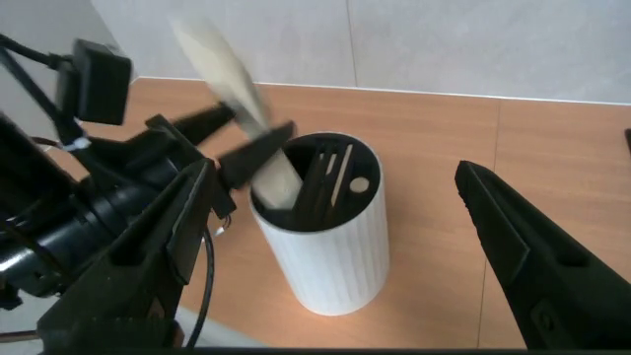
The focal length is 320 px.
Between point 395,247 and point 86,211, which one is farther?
point 395,247

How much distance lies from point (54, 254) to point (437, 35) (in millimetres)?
635

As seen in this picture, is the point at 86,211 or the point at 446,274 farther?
the point at 446,274

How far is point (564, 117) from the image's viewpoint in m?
0.575

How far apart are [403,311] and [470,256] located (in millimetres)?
126

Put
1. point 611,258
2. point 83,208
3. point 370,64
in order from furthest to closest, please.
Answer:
1. point 370,64
2. point 611,258
3. point 83,208

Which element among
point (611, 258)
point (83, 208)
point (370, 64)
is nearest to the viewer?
point (83, 208)

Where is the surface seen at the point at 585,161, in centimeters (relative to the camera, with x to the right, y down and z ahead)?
(44.7, -2.9, 52.8)

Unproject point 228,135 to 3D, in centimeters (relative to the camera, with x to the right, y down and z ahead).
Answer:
(-20.5, -10.2, 76.7)

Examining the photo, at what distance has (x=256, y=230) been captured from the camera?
568 millimetres

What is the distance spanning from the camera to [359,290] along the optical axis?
1.308 ft

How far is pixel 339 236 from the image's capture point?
0.322m

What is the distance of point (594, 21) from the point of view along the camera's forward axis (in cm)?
47.8

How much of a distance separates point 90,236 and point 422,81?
2.067 ft

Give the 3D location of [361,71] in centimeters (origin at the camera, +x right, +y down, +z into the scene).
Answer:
(10.4, -23.9, 71.7)

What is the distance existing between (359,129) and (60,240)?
556 millimetres

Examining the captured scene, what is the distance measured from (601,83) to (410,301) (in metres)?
0.486

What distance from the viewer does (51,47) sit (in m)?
0.825

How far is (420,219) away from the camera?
0.518 metres

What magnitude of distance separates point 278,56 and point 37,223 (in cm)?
65.4

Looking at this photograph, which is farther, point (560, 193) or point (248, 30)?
point (248, 30)

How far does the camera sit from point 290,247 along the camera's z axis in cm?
33.6

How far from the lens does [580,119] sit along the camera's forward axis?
564mm
